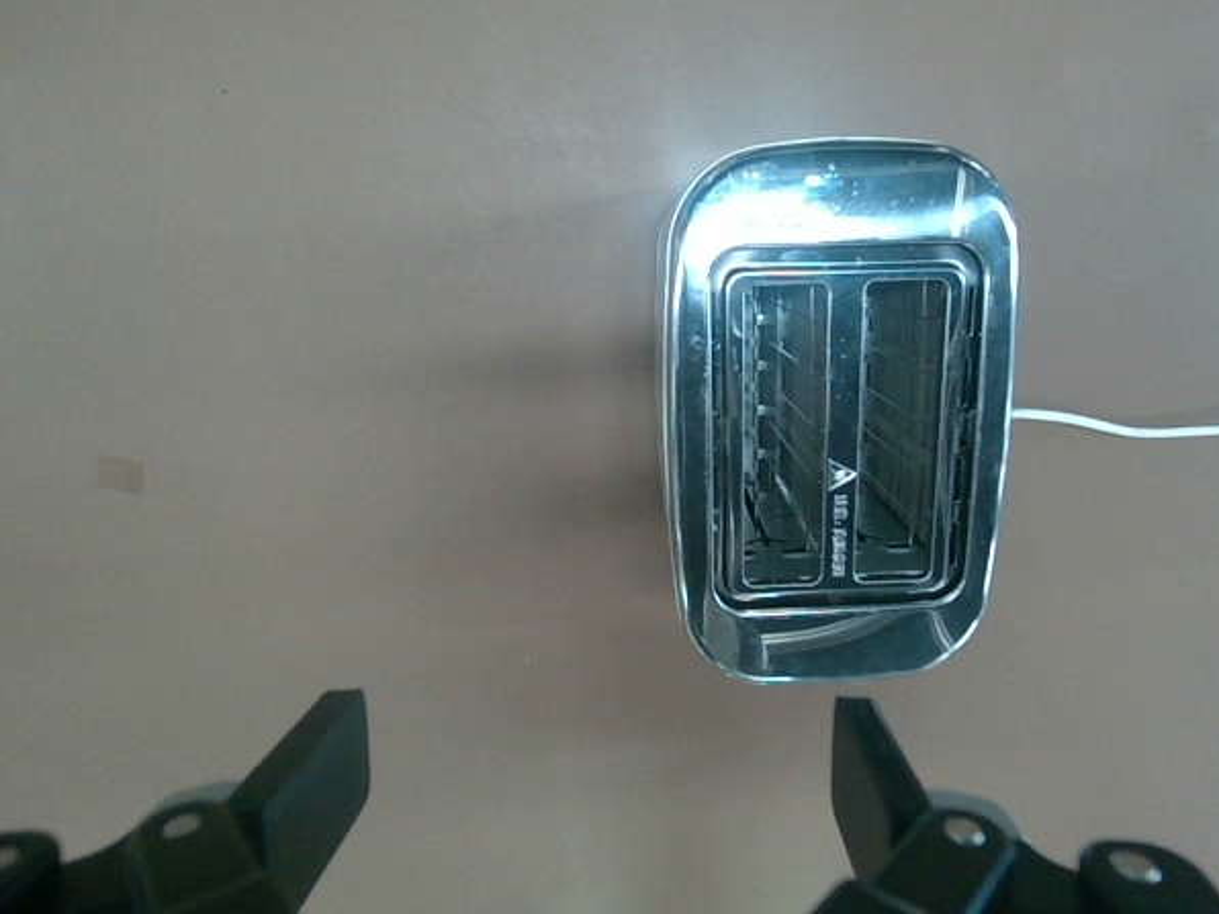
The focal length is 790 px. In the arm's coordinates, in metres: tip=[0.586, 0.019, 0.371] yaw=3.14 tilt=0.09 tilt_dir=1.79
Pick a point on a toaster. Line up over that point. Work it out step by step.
Toaster: at (839, 465)
Spot straight below the gripper: (626, 402)
Gap right in the image ≈ 0.098 m
Gap up in the image ≈ 0.001 m
Image right, in the arm's axes = (cos(yaw), sin(yaw)) = (cos(3.14), sin(3.14)) = (-1.000, 0.002)
Image up, in the arm's axes = (-sin(yaw), cos(yaw)) = (-0.002, -1.000)
Move = gap right × image right + gap up × image up = 0.098 × (-1.000, 0.002) + 0.001 × (-0.002, -1.000) = (-0.098, -0.001) m
New position = tip + move = (0.586, 0.019) + (-0.098, -0.001) = (0.488, 0.018) m
Length of the move = √((-0.098)² + (-0.001)²) = 0.098 m
Already lined up (within 0.02 m)? 0.098 ≥ 0.02, so no
